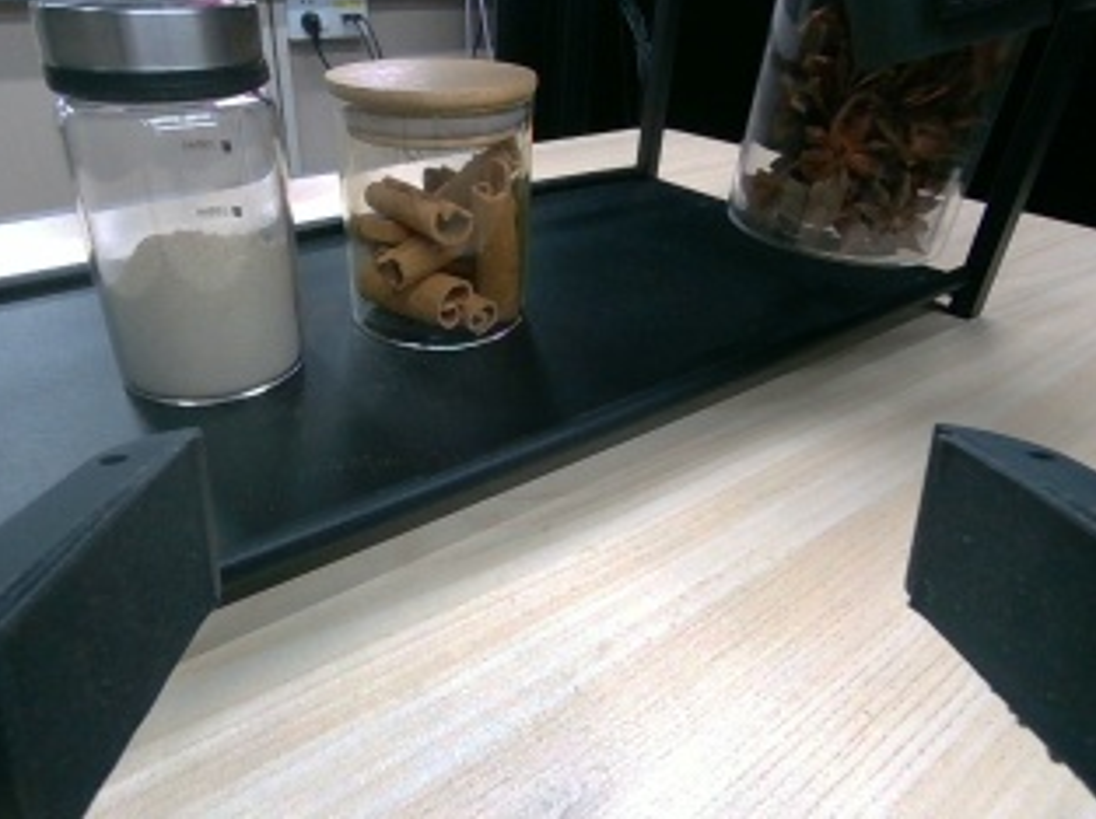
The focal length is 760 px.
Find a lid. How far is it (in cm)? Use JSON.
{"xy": [138, 43], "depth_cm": 18.8}
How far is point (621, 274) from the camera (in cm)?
34.2
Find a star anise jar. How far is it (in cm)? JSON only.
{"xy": [863, 138], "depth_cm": 21.9}
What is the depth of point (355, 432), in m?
0.228
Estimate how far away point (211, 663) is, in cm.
15.6
